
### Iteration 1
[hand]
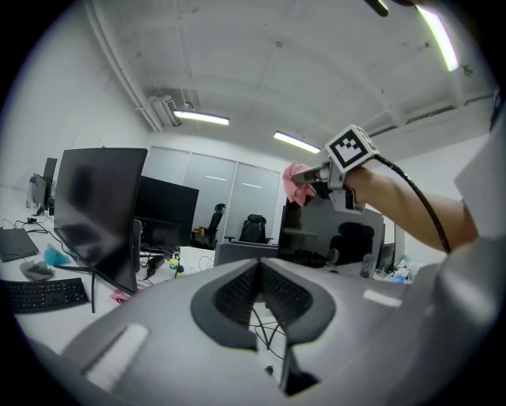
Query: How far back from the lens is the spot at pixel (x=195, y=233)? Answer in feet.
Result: 5.8 feet
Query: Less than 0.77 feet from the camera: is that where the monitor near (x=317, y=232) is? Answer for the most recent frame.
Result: no

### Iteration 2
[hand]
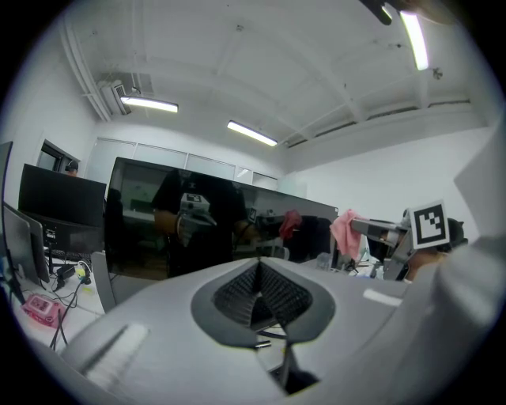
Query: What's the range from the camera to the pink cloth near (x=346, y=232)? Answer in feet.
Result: 0.7 feet
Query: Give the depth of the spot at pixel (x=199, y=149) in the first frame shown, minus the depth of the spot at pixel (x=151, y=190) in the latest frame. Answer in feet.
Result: 8.2 feet
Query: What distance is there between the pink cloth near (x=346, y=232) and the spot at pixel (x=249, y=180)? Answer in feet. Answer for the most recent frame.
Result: 9.8 feet
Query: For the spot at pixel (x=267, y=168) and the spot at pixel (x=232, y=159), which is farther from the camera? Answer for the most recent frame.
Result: the spot at pixel (x=267, y=168)
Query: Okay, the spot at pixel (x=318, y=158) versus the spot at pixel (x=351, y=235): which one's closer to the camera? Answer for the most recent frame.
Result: the spot at pixel (x=351, y=235)
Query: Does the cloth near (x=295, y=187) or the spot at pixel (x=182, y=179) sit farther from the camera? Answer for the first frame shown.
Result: the spot at pixel (x=182, y=179)
